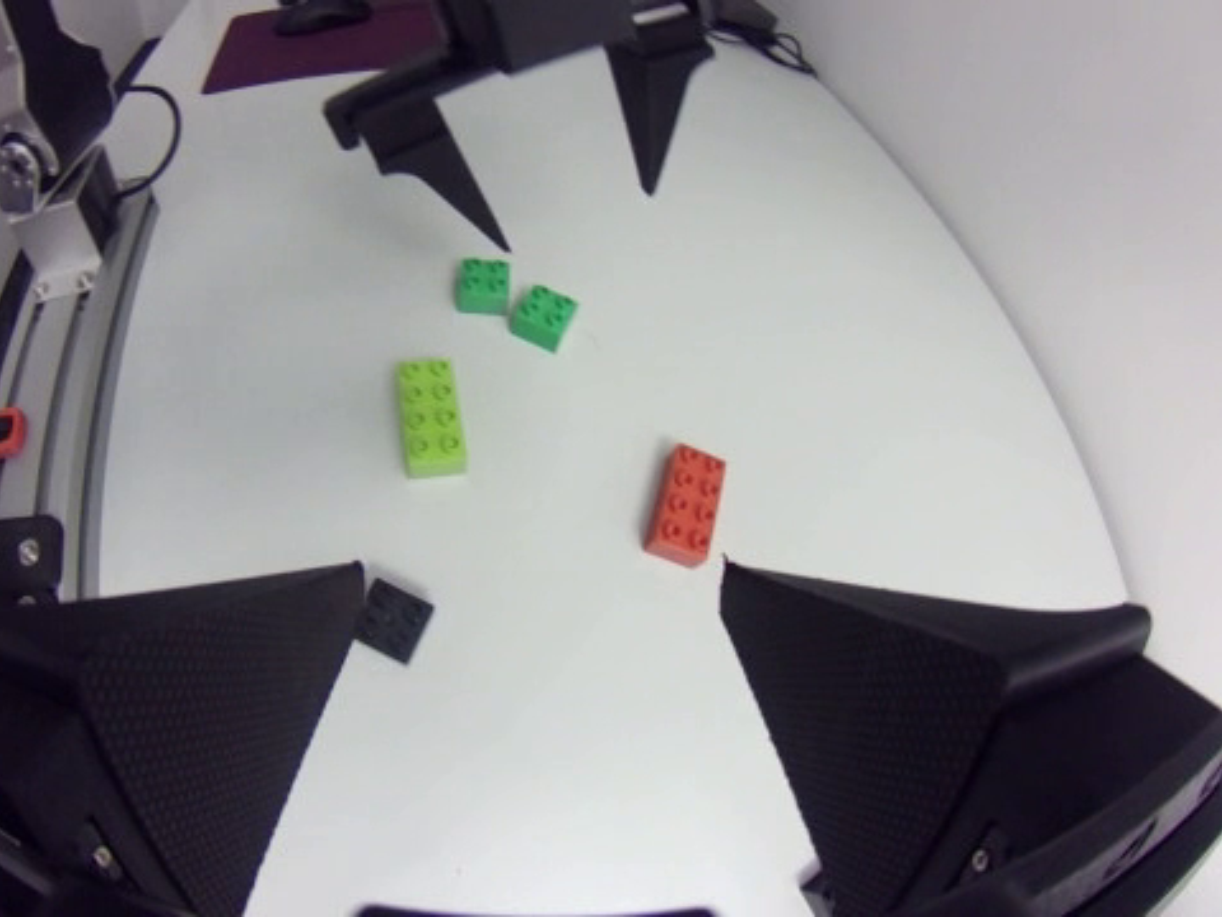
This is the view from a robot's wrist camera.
Q: If this photo were flipped vertically, which side of the green bricks at pixel (484, 284) would the red brick at pixel (688, 500) appear on, right or left?
A: Right
Q: Suppose wrapping paper unrolled sideways across the frame reached the red brick at pixel (688, 500) first and the green bricks at pixel (484, 284) second. Which edge, left or right, did it start at?
A: Right
Q: If fog creeps into the image from the bottom edge, which of the green bricks at pixel (484, 284) or the red brick at pixel (688, 500) is swallowed first?
A: The red brick
